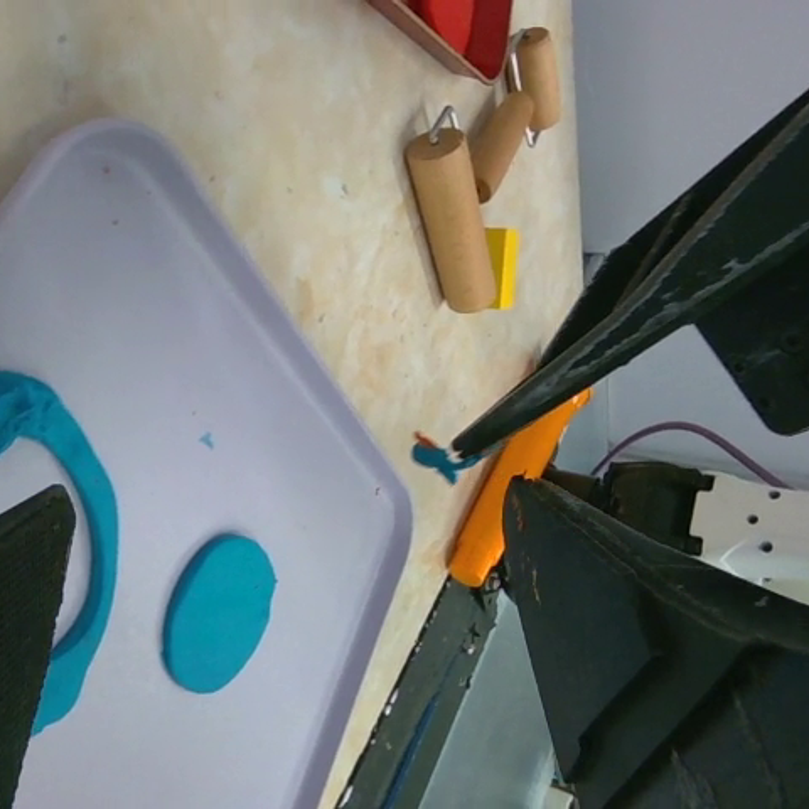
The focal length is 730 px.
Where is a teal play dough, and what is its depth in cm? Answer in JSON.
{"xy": [218, 610], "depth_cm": 28.7}
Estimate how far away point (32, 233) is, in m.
0.20
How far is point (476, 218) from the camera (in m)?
0.39
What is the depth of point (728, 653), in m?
0.07
